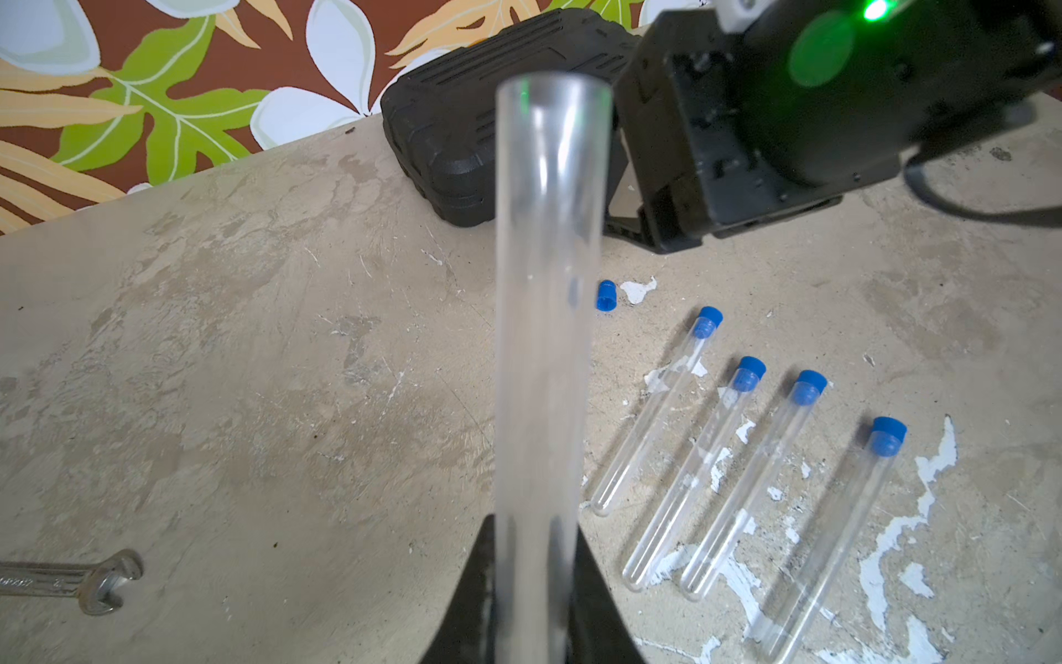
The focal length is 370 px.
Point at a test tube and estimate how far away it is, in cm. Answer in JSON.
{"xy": [695, 476], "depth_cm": 23.5}
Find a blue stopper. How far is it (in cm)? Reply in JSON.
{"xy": [746, 379], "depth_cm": 25.1}
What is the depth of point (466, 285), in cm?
30.6
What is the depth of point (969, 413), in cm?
25.1
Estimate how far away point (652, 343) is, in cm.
27.9
